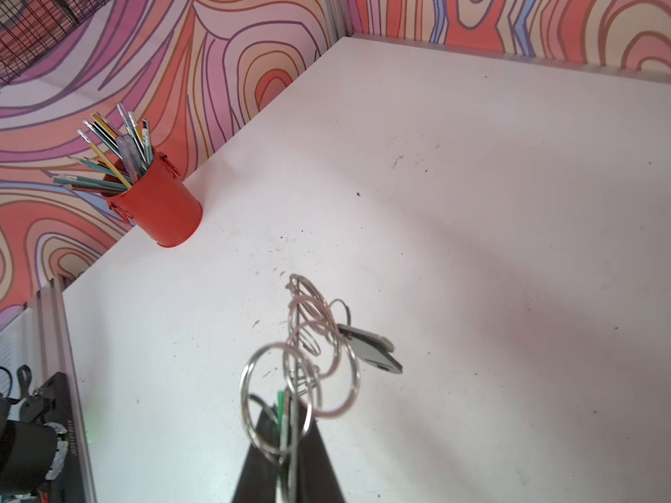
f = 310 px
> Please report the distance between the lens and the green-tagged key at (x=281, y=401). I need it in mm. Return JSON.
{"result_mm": 89}
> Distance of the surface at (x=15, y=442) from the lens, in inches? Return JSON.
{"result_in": 10.2}
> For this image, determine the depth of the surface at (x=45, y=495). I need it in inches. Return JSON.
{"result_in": 10.9}
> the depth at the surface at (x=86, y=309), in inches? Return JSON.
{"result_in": 16.7}
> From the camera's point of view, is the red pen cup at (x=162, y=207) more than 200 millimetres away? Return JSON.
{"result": true}
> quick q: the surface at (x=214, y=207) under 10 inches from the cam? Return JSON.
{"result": false}
